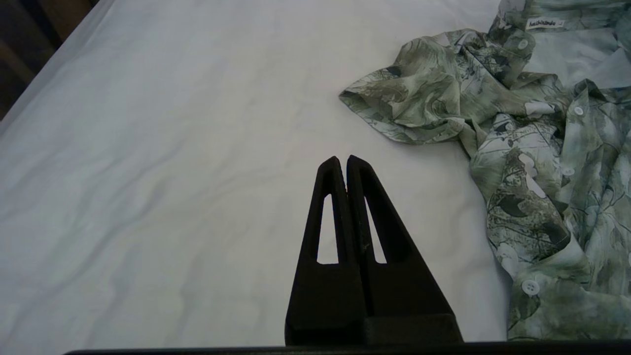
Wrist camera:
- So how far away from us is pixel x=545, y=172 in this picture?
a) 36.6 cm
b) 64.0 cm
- a
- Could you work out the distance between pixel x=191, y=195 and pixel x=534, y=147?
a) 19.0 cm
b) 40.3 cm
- b
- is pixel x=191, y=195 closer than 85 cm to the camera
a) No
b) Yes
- b
